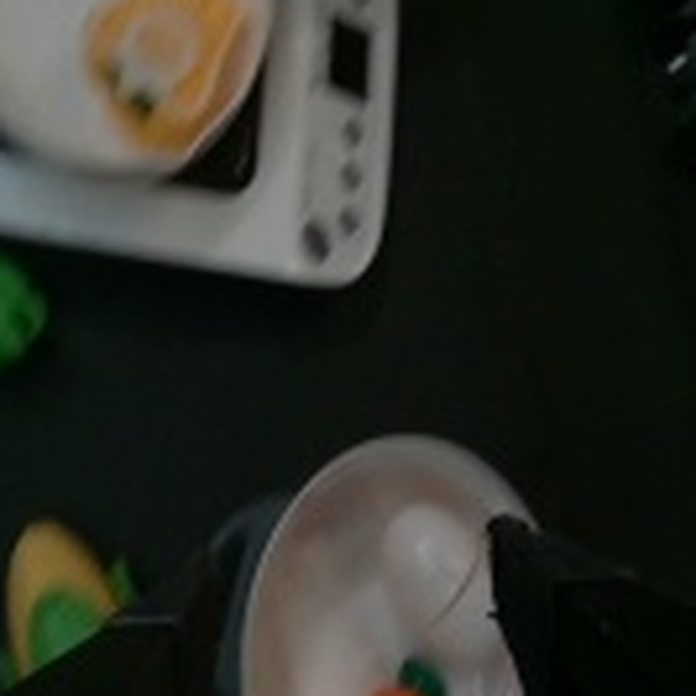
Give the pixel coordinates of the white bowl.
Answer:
(400,661)

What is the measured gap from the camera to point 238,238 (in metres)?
0.335

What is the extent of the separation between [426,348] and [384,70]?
0.311 ft

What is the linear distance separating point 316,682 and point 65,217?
166mm

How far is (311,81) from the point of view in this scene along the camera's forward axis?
0.361 metres

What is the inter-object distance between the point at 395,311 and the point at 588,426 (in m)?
0.095

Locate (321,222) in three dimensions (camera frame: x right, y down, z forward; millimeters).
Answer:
(-11, -39, 346)

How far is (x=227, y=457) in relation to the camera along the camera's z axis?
327 mm

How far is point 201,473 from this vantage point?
0.323 meters

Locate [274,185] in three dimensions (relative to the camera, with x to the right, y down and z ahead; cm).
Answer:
(-3.0, -5.0, 34.5)

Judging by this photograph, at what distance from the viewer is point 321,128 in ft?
1.171

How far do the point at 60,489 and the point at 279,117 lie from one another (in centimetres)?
14.6

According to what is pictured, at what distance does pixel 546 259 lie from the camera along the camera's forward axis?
376 millimetres

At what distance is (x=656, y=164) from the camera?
15.70 inches

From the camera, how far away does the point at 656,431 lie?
0.371 m
